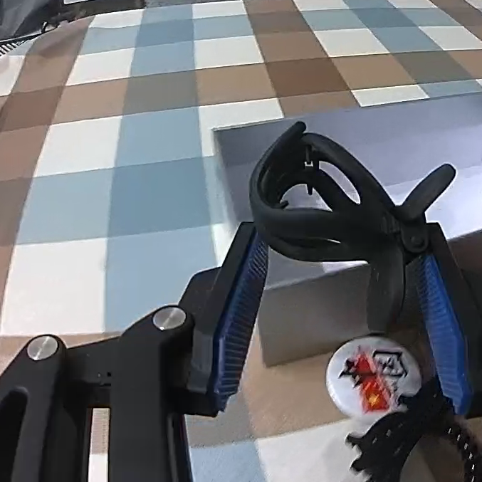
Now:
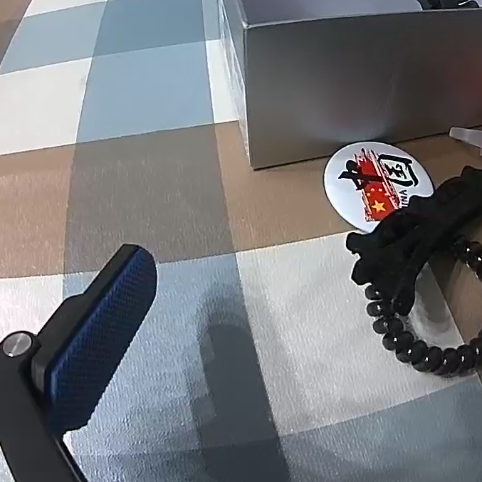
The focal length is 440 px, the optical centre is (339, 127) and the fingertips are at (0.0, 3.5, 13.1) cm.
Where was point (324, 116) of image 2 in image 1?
[326, 318]
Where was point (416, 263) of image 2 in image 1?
[404, 449]
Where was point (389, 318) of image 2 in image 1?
out of view
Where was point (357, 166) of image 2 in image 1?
[355, 364]
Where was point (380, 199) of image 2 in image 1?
[375, 393]
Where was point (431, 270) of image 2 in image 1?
[418, 449]
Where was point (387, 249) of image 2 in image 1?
[380, 443]
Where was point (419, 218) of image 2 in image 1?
[409, 419]
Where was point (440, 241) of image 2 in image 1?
[424, 429]
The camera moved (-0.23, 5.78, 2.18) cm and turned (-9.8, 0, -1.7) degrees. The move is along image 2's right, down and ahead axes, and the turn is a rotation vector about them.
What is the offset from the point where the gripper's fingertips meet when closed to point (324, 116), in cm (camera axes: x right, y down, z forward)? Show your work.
Same point in image 1: (326, 318)
Lens distortion: too large to triangulate
Depth by eye ≈ 15.8 cm
Right of the camera = (x - centre x) · depth / focal length = (324 - 339) · 15.8 / 440 = -0.5 cm
Down from the camera = (y - centre y) · depth / focal length = (116 - 127) · 15.8 / 440 = -0.4 cm
Offset = (right, down, depth) - fingertips = (-0.5, -0.4, 15.8) - (0.0, 3.5, 13.1) = (-0.5, -3.9, 2.7) cm
Between the fingers? no
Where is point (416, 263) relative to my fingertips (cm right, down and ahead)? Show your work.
Same point in image 1: (404, 449)
Lens distortion: too large to triangulate
Depth by eye ≈ 12.4 cm
Right of the camera ≈ 2.3 cm
Down from the camera ≈ 4.0 cm
Offset = (right, down, depth) - fingertips = (2.3, 4.0, 12.4) - (0.0, 3.5, 13.1) = (2.3, 0.5, -0.7) cm
Between the fingers? maybe
